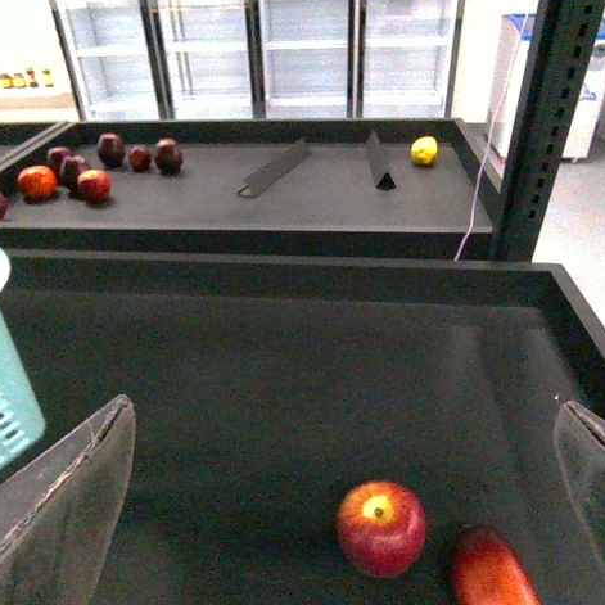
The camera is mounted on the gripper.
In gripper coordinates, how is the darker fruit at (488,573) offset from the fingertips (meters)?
0.149 meters to the right, 0.343 meters down, 0.181 meters forward.
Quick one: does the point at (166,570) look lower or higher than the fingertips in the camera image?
Lower.
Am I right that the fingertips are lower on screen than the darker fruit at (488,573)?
No.
